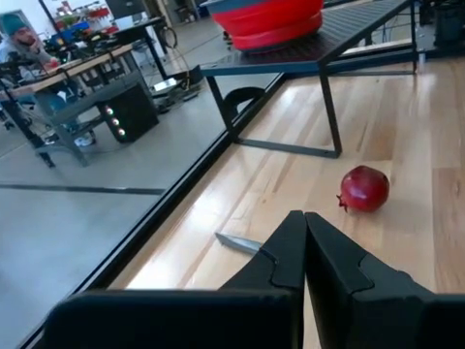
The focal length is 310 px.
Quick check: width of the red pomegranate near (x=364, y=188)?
4.7 cm.

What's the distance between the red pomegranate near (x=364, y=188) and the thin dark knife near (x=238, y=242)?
14.4 cm.

